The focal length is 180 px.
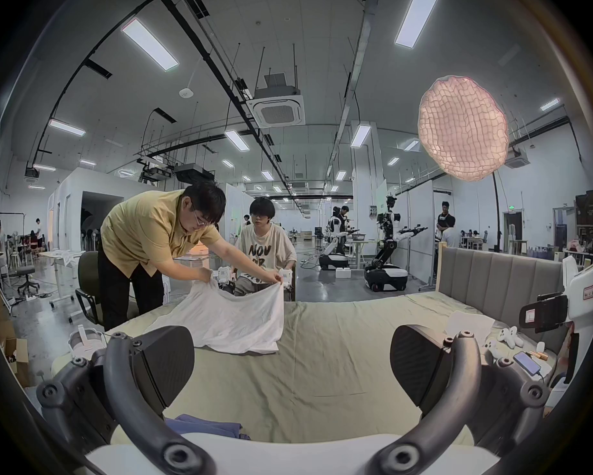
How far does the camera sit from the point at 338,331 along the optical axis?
2.565 feet

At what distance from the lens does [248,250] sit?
5.231 ft

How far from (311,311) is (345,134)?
698.3 cm

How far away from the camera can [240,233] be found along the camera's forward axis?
1659 mm

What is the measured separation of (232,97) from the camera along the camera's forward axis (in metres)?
2.76

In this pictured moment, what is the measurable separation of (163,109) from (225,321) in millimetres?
6998

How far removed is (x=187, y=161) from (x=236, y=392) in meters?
8.04

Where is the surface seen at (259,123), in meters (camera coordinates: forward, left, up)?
(3.381, 0.780, 2.433)

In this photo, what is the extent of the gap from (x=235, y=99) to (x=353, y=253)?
14.739ft

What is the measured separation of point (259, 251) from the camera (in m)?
1.58

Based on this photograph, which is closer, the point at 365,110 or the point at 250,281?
the point at 250,281

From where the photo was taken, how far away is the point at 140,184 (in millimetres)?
5360

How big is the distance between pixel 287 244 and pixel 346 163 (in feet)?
21.04

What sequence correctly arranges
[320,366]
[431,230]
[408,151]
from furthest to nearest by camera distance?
[408,151]
[431,230]
[320,366]

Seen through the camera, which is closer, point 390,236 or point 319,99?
point 390,236

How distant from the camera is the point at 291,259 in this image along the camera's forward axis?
1.57 m

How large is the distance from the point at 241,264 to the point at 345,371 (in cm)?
83.9

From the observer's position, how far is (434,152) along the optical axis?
118.2 centimetres

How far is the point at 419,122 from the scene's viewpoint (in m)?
1.14

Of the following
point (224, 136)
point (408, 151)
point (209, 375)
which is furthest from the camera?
point (408, 151)

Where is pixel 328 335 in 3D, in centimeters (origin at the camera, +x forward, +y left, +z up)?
(74.9, -14.8, -44.4)

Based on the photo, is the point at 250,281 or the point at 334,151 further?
the point at 334,151

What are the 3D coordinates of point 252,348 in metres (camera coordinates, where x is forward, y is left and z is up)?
(0.630, 0.173, -0.443)
